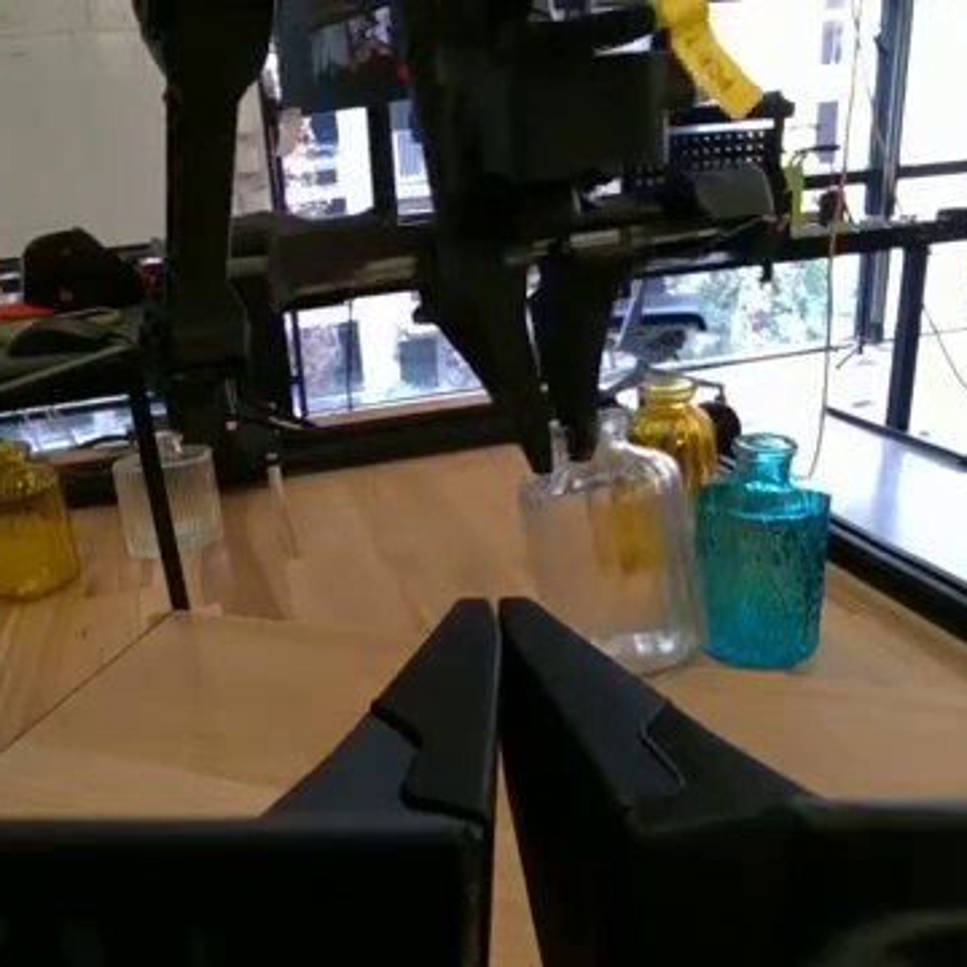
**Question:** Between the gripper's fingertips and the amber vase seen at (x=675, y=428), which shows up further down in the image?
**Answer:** the gripper's fingertips

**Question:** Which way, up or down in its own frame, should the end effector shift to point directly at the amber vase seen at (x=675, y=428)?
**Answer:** down

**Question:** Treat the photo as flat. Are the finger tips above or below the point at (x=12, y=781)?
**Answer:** above

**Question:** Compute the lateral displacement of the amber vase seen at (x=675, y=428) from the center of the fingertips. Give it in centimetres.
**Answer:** right by 14.6

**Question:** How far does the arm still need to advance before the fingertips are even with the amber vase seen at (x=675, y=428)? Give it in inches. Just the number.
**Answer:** 16.2

